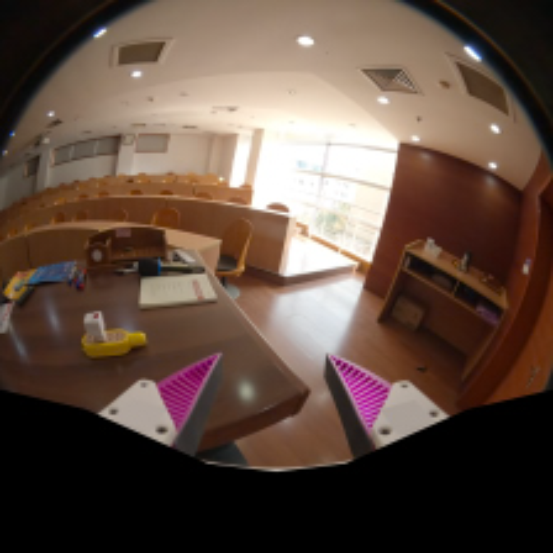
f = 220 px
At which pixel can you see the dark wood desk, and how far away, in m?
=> (211, 346), 0.49 m
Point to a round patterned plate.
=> Round patterned plate not found.
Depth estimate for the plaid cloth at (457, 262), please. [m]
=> Not in view.
